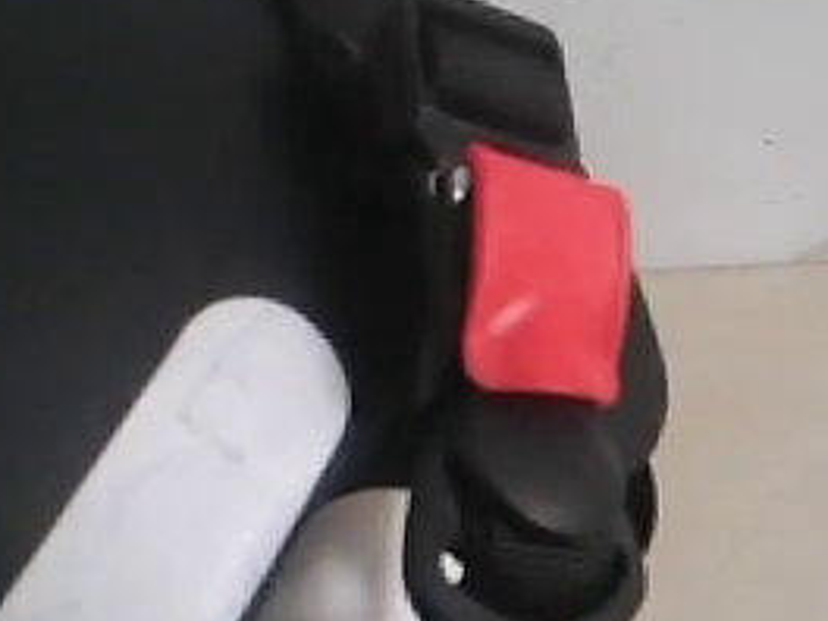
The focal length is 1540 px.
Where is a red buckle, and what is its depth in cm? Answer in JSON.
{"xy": [556, 246], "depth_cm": 16.1}
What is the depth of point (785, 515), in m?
0.611
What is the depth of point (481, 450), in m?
0.154
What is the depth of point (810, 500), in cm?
61.3
